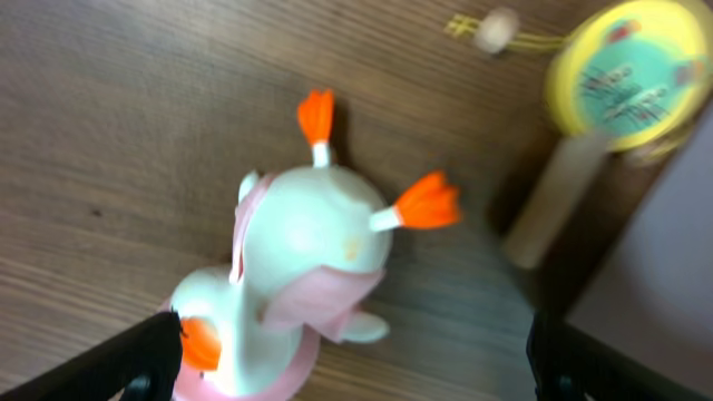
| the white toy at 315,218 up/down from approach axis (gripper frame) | Up 20 mm |
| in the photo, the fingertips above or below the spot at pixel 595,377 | Above |
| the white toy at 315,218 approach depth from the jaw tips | 24 mm |
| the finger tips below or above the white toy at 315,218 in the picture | Below |
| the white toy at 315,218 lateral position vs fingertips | Left 11 mm |
